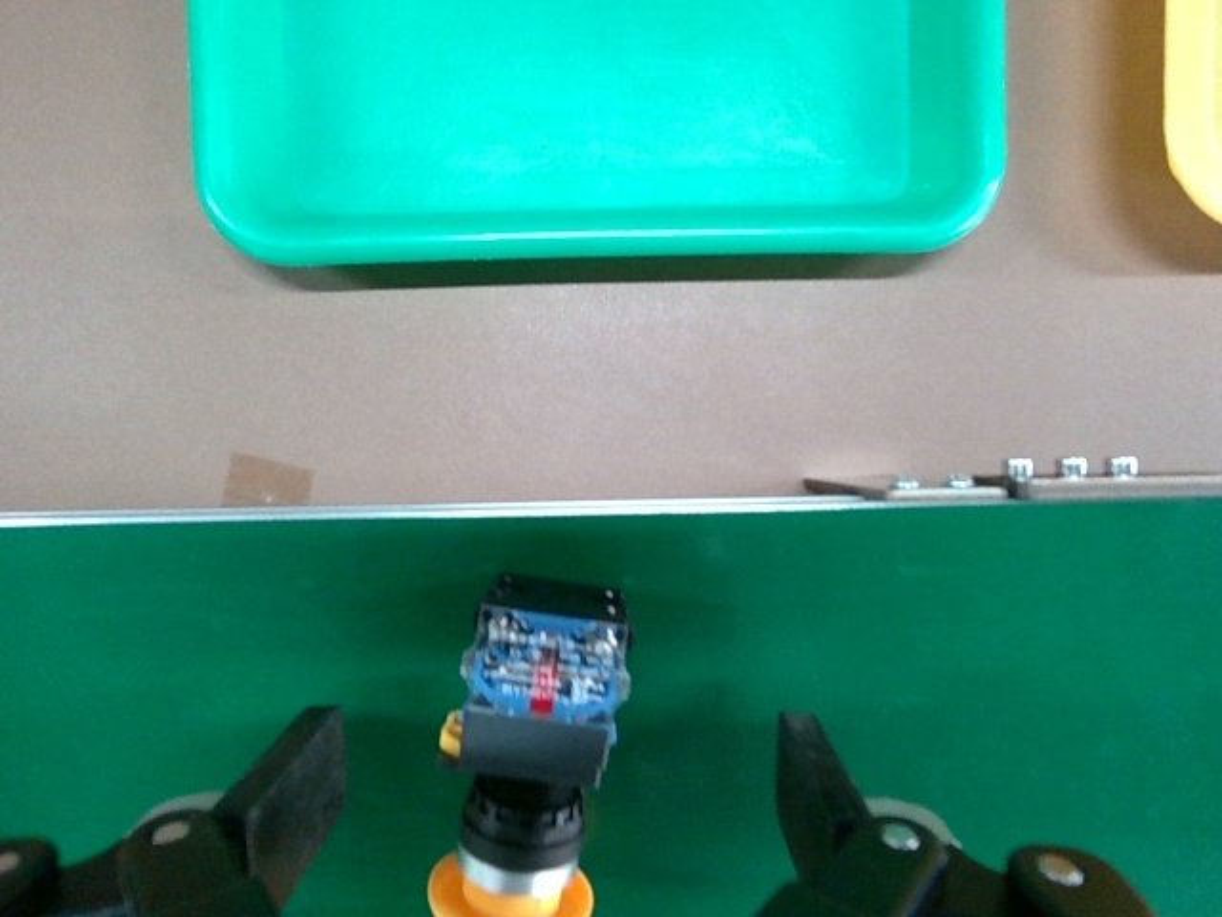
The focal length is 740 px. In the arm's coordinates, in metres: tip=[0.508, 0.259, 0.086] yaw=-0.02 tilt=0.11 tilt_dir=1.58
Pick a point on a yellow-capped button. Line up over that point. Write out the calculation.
Yellow-capped button: at (545, 669)
Where the gripper would land: (567, 731)
Offset right in the picture ≈ -0.003 m
Offset up in the picture ≈ 0.018 m
Picture right, in the arm's axes = (cos(yaw), sin(yaw)) = (cos(-0.02), sin(-0.02)) = (1.000, -0.020)
Picture up, in the arm's axes = (-sin(yaw), cos(yaw)) = (0.020, 1.000)
Move = offset right × picture right + offset up × picture up = -0.003 × (1.000, -0.020) + 0.018 × (0.020, 1.000) = (-0.003, 0.018) m
Target = tip + move = (0.508, 0.259) + (-0.003, 0.018) = (0.505, 0.277) m
Distance to move = √((-0.003)² + 0.018²) = 0.018 m
Lined up before moving (within 0.02 m)? 0.018 < 0.02, so yes
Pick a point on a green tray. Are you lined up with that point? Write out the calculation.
Green tray: at (573, 239)
Where the gripper would land: (567, 731)
Offset right in the picture ≈ -0.001 m
Offset up in the picture ≈ 0.128 m
Picture right, in the arm's axes = (cos(yaw), sin(yaw)) = (cos(-0.02), sin(-0.02)) = (1.000, -0.020)
Picture up, in the arm's axes = (-sin(yaw), cos(yaw)) = (0.020, 1.000)
Move = offset right × picture right + offset up × picture up = -0.001 × (1.000, -0.020) + 0.128 × (0.020, 1.000) = (0.002, 0.128) m
Target = tip + move = (0.508, 0.259) + (0.002, 0.128) = (0.510, 0.387) m
Distance to move = √(0.002² + 0.128²) = 0.128 m
Lined up (within 0.02 m)? 0.128 ≥ 0.02, so no
